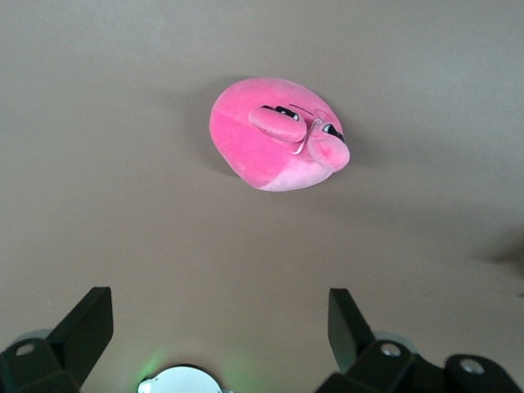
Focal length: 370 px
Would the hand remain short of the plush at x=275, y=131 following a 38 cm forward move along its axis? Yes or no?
no
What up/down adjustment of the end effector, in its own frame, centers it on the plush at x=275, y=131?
up: 8.6 cm
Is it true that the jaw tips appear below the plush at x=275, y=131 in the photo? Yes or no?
yes
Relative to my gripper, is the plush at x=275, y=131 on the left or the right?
right
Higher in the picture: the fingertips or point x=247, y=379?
the fingertips
